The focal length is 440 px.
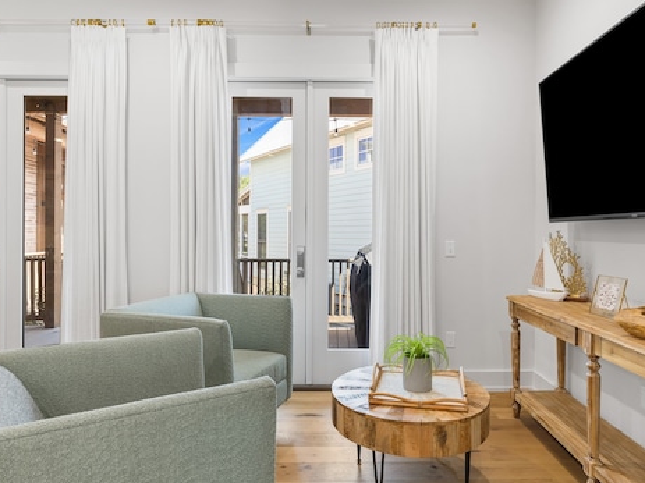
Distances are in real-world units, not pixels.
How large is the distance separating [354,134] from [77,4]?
7.63 ft

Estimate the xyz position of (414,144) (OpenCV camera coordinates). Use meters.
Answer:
(0.68, -0.72, 3.24)

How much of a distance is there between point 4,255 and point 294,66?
265 cm

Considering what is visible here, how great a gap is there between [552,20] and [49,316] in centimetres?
437

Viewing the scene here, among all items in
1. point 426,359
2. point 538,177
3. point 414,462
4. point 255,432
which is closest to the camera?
point 255,432

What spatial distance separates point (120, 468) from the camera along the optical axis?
932mm

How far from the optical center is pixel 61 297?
3365 mm

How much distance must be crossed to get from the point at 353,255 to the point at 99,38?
8.18ft

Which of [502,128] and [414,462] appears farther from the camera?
[502,128]

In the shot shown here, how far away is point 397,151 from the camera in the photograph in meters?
3.25

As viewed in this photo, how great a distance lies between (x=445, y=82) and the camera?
3369 millimetres

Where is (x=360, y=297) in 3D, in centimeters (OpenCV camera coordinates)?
(30, 44, 349)

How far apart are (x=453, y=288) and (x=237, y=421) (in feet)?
8.58

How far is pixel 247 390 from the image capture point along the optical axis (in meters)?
1.09

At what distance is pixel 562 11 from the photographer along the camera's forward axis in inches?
117

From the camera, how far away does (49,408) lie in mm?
1323

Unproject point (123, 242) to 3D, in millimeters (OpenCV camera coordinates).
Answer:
(-1471, 10, 3326)

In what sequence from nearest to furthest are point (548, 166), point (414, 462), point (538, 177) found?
point (414, 462), point (548, 166), point (538, 177)

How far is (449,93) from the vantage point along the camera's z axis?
11.1 feet

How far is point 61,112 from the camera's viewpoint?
3507mm

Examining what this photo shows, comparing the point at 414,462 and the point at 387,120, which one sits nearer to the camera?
the point at 414,462

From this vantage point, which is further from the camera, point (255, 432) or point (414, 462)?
point (414, 462)

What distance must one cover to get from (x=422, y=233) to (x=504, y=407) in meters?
1.34
